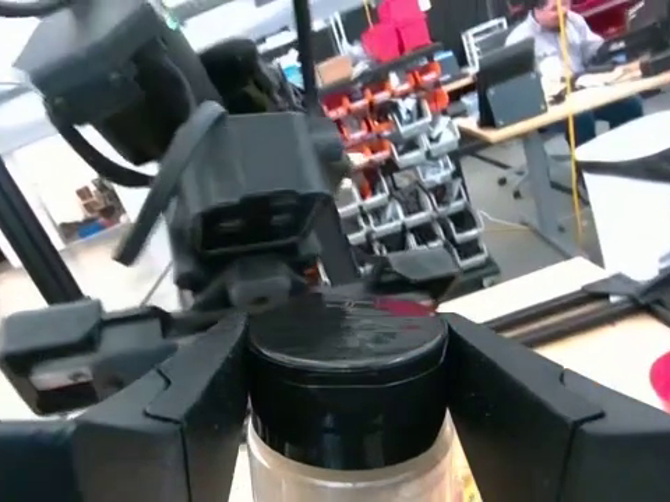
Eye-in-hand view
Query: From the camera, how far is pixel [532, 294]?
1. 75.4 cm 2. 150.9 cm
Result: 1. 75.4 cm
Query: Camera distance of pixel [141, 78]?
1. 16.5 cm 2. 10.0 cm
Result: 1. 16.5 cm
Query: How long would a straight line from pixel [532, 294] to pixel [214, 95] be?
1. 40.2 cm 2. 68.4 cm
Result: 2. 68.4 cm
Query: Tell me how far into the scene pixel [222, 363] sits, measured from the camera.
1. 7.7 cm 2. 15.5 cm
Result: 1. 7.7 cm
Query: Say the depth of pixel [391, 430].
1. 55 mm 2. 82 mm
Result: 2. 82 mm
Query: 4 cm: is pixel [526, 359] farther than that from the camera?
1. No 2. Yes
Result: 2. Yes
